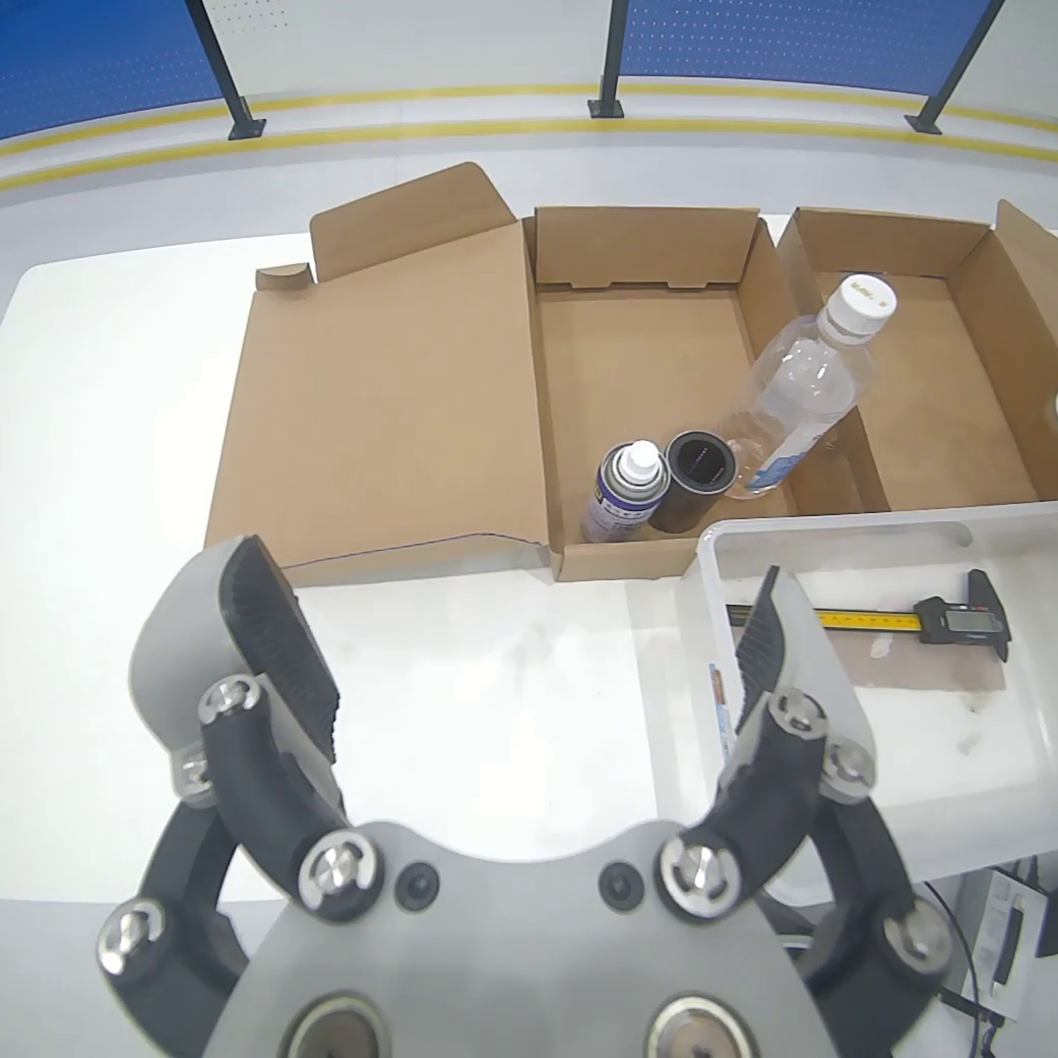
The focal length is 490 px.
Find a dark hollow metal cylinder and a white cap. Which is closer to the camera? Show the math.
Dark hollow metal cylinder: pixel (702, 463), depth ≈ 34.0 cm
White cap: pixel (860, 307), depth ≈ 23.5 cm
Comparison: 23.5 < 34.0
Closer: white cap
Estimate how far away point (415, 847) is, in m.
0.064
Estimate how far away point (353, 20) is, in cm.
166.8
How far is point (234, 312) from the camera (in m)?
0.464
